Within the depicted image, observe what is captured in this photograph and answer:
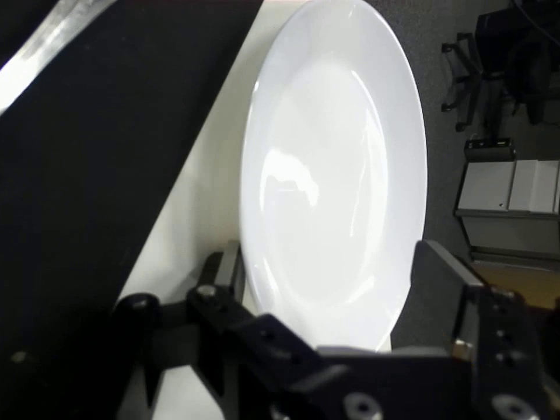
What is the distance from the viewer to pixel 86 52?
110 millimetres

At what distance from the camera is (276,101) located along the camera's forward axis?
177 millimetres

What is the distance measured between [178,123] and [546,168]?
3.329m

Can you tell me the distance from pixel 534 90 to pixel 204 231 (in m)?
3.302

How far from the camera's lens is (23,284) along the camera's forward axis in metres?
0.100

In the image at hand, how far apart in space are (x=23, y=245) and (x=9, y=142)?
2.7 centimetres

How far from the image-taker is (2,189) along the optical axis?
94 millimetres

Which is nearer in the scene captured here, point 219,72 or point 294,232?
point 219,72

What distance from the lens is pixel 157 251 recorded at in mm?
134

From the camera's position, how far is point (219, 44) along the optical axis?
0.151 metres

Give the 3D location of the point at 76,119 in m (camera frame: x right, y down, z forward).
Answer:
(-0.057, -0.026, 0.108)

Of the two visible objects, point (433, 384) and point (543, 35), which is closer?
point (433, 384)

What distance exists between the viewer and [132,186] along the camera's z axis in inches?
4.89

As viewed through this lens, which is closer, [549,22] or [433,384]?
[433,384]

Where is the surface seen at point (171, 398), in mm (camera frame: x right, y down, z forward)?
(-39, 68, 143)

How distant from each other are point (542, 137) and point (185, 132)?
366.7 centimetres

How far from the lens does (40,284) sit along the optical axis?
10.3 cm
